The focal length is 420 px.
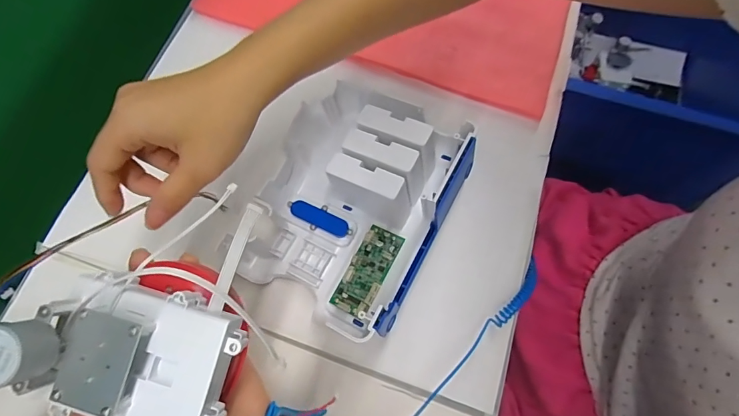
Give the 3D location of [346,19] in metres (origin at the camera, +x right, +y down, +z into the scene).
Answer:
(-0.013, -0.107, 0.235)

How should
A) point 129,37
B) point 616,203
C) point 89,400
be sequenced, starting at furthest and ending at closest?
point 129,37 > point 616,203 > point 89,400

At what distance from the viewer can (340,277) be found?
32.7 cm

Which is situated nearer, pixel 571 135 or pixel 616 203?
pixel 616 203

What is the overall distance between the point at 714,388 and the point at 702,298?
48 millimetres

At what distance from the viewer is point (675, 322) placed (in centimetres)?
27.7

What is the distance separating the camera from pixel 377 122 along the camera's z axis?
0.32m

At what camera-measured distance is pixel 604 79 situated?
2.830 feet

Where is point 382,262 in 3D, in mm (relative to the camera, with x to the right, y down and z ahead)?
(10, 42, 328)

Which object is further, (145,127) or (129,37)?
(129,37)

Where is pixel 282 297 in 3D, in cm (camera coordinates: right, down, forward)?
(-7.0, 7.1, 33.1)

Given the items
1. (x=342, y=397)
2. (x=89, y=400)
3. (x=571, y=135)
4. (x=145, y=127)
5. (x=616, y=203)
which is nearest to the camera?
(x=89, y=400)

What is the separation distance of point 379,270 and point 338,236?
0.140 feet

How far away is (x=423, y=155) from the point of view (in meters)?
0.30

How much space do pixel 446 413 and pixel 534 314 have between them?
182mm

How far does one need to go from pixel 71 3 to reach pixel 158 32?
0.32m

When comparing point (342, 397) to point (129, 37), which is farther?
point (129, 37)

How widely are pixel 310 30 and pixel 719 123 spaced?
60.7cm

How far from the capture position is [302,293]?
33.7cm

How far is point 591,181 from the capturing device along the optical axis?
0.79 metres

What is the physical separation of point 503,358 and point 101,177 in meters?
0.30

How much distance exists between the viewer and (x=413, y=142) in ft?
1.01

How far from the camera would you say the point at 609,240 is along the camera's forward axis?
436 millimetres
